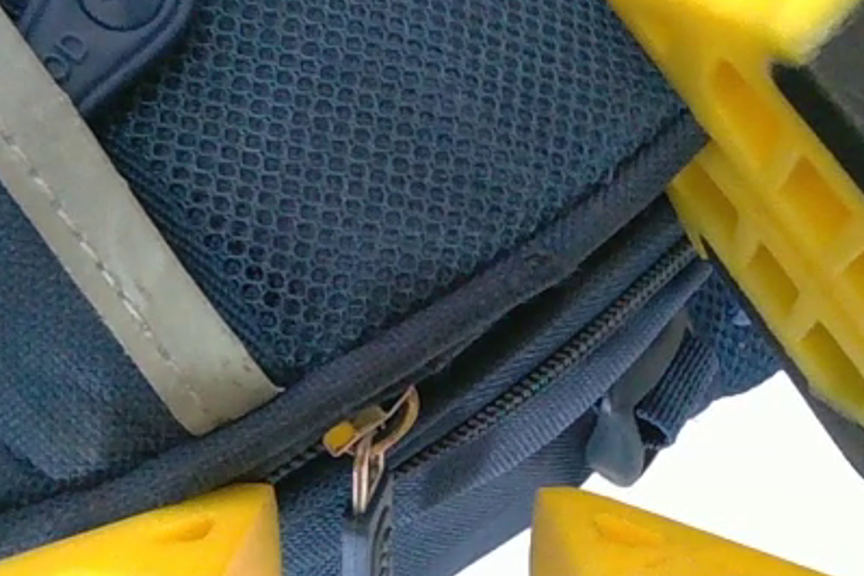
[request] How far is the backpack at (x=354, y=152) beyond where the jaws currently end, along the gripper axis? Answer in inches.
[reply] 0.7 in
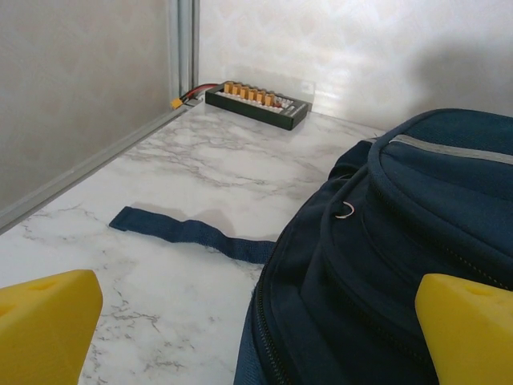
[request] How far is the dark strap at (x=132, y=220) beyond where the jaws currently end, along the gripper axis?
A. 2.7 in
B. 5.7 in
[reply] B
